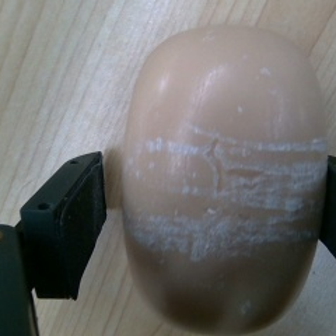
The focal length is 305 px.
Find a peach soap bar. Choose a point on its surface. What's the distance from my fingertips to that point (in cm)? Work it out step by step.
Where the fingertips would meet: at (202, 173), depth ~ 11.2 cm
Peach soap bar: at (224, 174), depth ~ 7.1 cm
Forward = object depth - fingertip depth = 7.1 - 11.2 = -4.1 cm
Right of the fingertips ~ 0.2 cm
Down from the fingertips ~ -0.1 cm
Distance = sqrt(forward**2 + right**2 + down**2) = sqrt((-4.1)**2 + 0.2**2 + (-0.1)**2) = 4.1 cm
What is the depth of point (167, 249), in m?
0.076
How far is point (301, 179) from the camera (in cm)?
7.3
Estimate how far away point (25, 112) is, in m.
0.105
